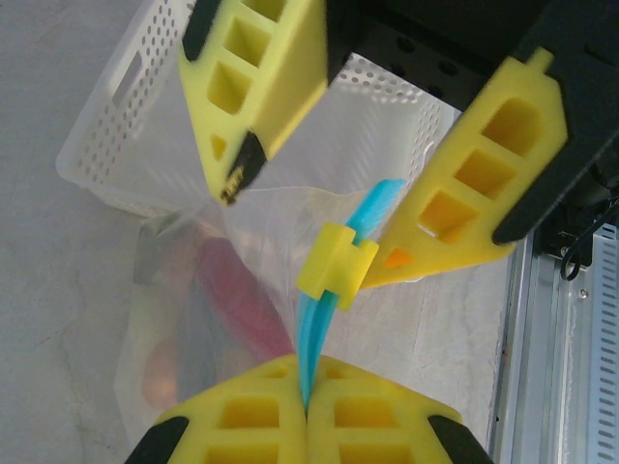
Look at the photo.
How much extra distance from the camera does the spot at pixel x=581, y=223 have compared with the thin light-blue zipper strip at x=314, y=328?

Roughly 389 millimeters.

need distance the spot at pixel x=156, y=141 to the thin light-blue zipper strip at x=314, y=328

Roughly 415 millimeters.

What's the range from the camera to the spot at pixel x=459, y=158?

Roughly 82 millimeters.

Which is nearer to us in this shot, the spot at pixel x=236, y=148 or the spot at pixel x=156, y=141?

The spot at pixel x=236, y=148.

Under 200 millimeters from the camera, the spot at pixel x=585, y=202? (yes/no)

No.

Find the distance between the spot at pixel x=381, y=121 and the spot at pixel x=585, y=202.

Roughly 260 millimeters.

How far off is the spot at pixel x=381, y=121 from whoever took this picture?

Roughly 477 millimeters.

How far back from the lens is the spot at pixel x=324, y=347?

Roughly 388 millimeters.

